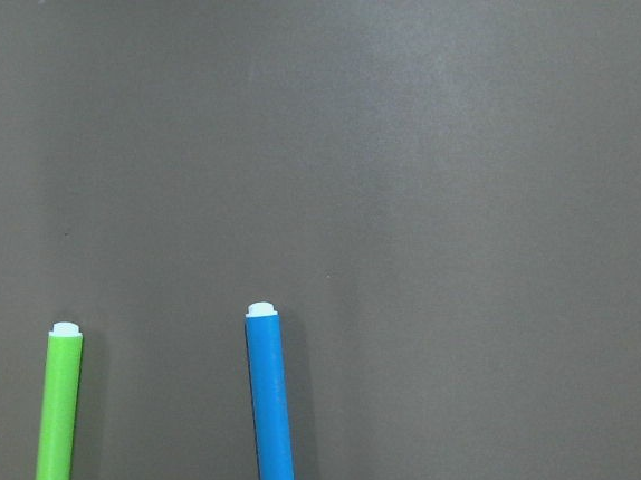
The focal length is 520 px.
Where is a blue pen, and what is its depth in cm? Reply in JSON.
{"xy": [261, 318], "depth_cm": 23.9}
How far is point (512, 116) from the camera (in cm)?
25.0
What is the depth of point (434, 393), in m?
0.242
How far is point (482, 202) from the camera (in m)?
0.248
